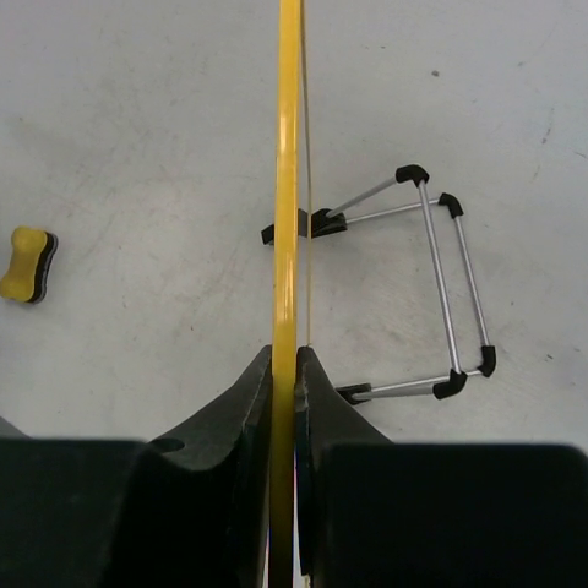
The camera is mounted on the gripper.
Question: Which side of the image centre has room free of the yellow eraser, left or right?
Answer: right

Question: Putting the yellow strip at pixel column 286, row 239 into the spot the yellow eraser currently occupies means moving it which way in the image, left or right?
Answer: left

